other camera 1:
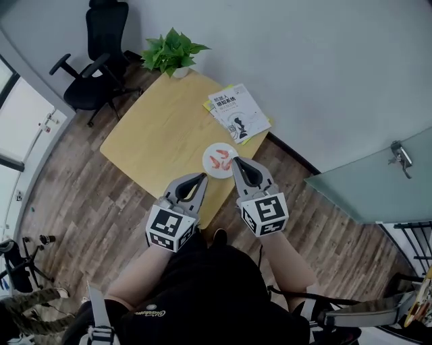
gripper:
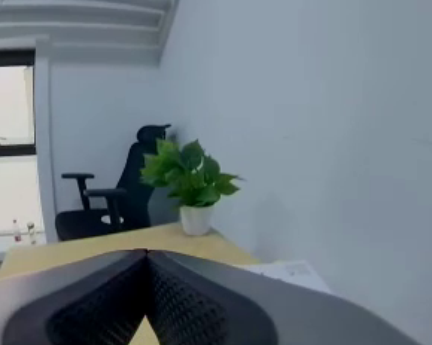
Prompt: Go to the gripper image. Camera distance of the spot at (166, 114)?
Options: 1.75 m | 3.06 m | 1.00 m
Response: 1.75 m

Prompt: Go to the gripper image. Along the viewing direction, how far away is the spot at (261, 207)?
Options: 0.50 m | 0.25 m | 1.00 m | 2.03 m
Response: 1.00 m

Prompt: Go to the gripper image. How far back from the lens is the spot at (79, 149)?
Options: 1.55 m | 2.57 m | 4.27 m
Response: 1.55 m

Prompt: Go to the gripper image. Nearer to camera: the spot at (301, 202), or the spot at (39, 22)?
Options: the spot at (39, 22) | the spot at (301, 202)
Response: the spot at (301, 202)

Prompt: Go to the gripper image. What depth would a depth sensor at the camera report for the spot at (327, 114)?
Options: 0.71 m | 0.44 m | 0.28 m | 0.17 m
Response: 0.71 m

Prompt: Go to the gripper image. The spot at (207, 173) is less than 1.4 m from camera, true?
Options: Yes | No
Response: Yes

